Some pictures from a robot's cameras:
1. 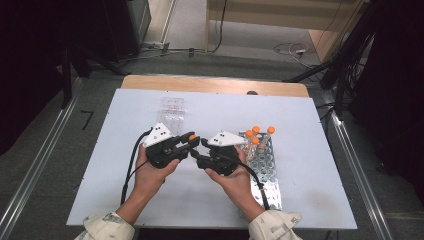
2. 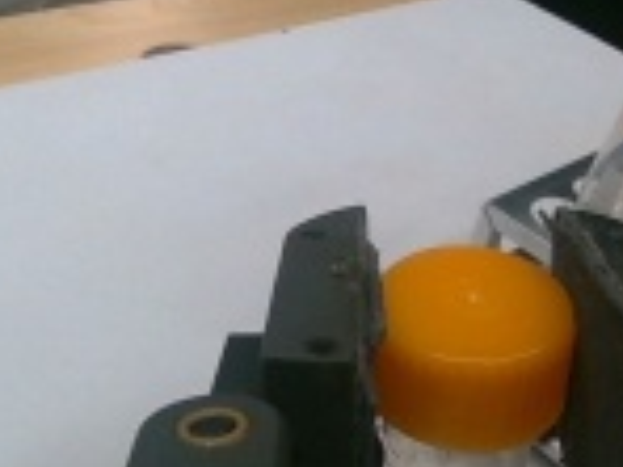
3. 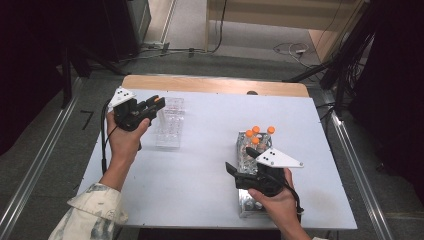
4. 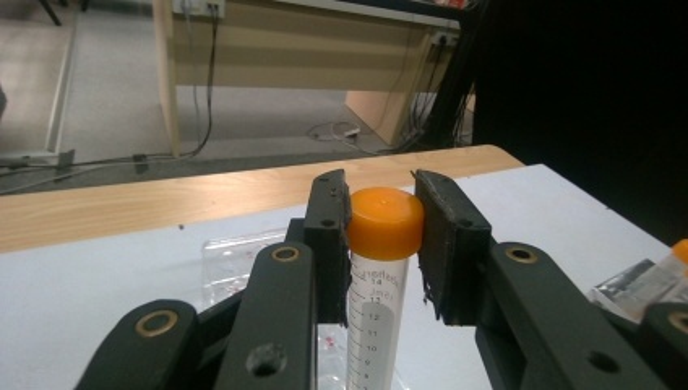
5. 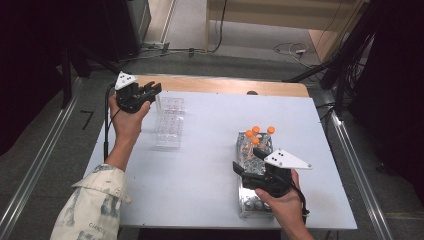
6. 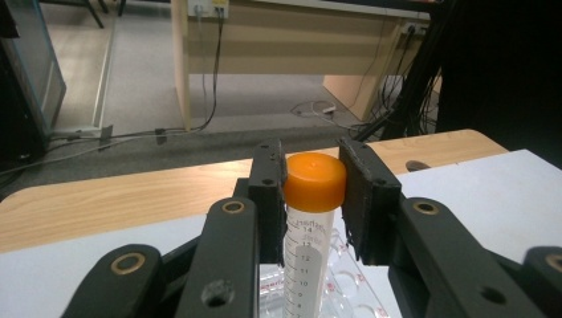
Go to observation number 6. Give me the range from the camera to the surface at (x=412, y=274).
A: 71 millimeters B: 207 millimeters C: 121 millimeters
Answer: A
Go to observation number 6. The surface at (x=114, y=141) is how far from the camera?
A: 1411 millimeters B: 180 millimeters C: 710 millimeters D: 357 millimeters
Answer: A
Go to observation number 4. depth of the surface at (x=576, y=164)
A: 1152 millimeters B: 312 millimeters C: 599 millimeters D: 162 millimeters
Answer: A
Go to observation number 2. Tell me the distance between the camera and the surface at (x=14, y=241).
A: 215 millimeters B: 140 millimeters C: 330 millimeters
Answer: C
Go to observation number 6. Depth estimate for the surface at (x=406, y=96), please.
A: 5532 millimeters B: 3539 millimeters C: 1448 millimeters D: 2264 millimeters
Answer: C
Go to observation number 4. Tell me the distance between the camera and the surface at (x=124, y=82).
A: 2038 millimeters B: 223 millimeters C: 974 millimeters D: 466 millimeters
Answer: A
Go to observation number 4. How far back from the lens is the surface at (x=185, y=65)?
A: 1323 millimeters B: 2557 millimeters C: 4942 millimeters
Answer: A
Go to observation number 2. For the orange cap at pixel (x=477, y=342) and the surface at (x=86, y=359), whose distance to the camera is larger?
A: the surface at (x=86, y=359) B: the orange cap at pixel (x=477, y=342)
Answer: A
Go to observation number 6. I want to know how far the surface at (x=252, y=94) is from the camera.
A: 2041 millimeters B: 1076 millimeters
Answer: A
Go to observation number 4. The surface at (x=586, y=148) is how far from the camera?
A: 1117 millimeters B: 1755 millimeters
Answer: A
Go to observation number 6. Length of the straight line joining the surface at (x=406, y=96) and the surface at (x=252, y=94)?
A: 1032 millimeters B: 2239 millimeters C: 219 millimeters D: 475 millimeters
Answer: A
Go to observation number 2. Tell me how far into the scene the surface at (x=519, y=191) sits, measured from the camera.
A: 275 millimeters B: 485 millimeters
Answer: A
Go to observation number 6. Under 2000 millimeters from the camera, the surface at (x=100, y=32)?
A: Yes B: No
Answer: B
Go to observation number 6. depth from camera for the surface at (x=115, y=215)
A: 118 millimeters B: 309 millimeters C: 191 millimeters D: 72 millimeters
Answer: B
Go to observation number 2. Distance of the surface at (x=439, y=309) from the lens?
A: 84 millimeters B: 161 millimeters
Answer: A
